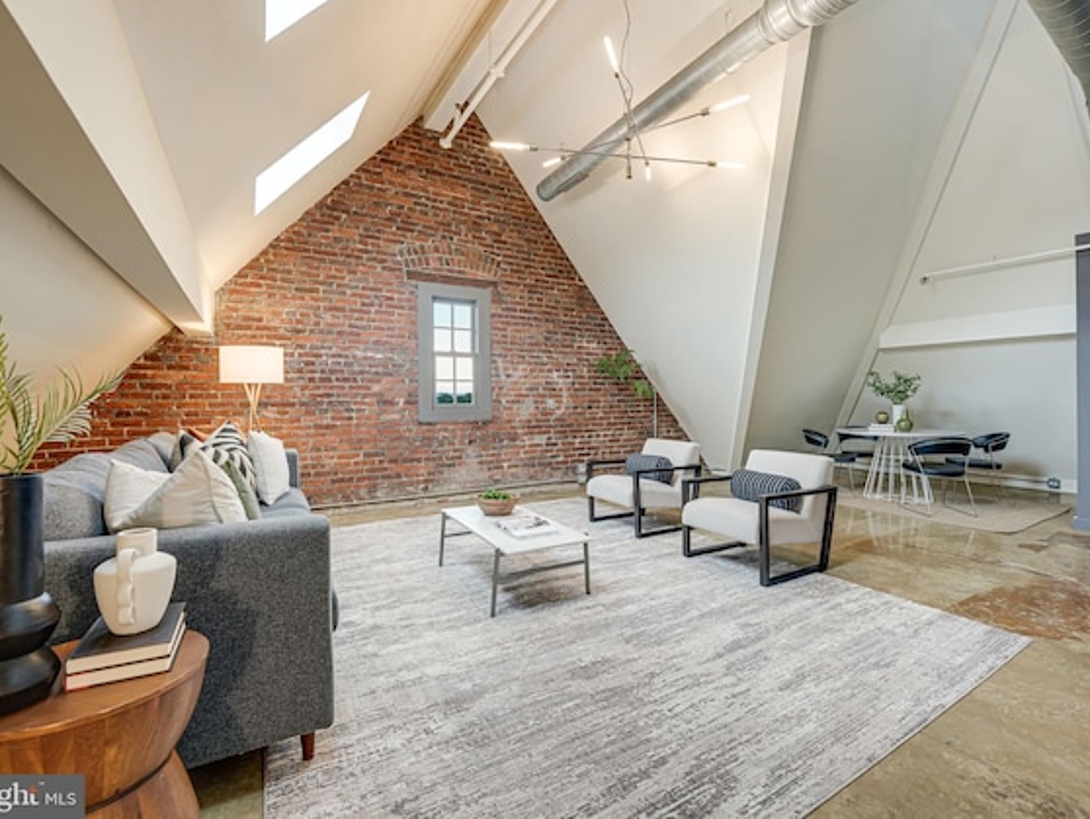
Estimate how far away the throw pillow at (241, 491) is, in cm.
211.3
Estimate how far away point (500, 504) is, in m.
3.287
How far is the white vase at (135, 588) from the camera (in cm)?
123.3
